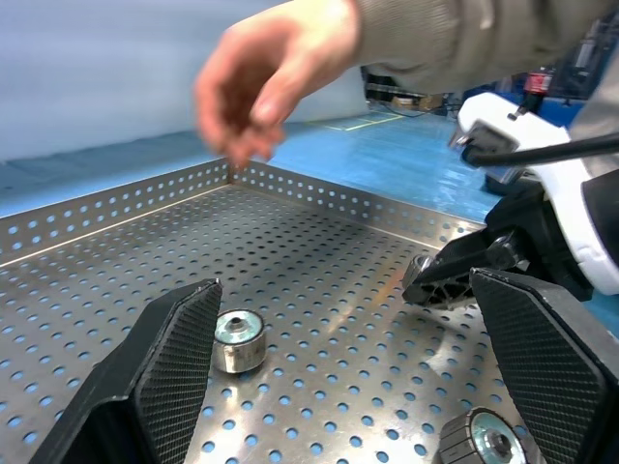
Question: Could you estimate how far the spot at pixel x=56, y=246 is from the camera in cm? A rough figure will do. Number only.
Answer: 33

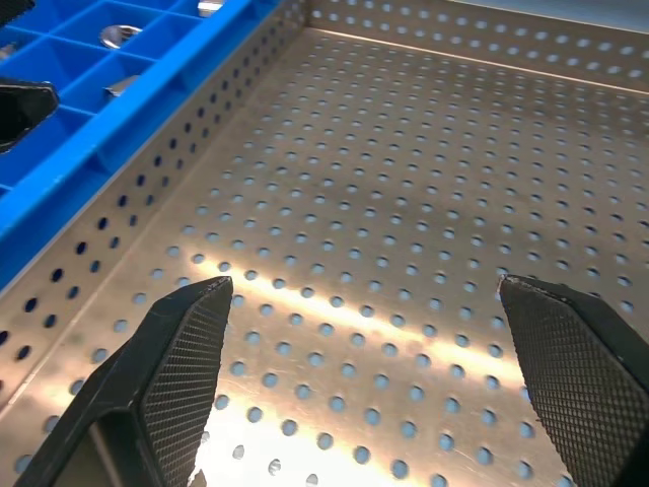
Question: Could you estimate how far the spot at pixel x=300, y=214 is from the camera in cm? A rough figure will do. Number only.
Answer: 25

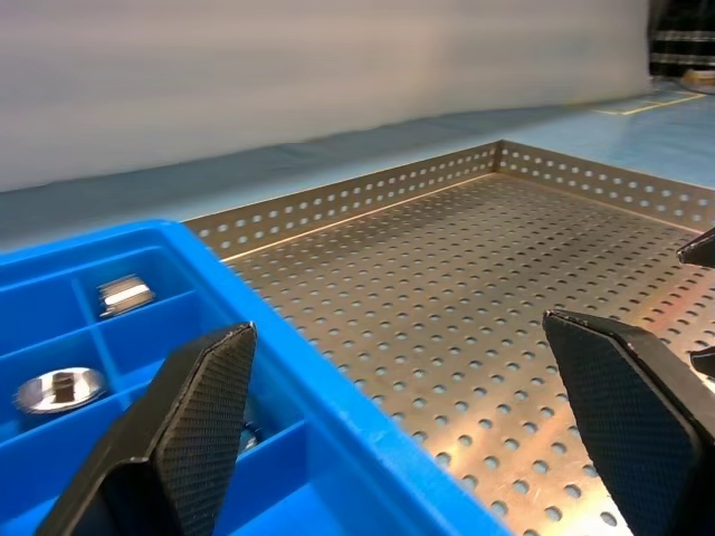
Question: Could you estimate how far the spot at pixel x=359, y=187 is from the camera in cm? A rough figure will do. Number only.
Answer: 41

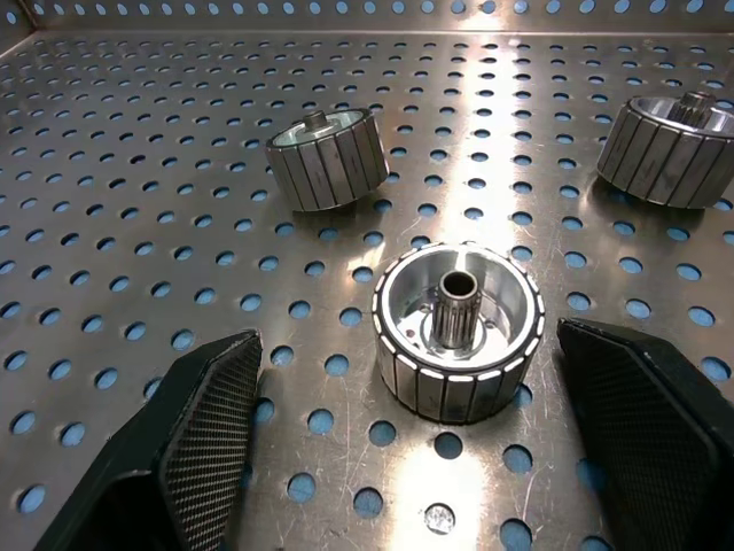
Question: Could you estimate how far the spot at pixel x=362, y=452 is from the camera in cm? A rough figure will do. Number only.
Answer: 10

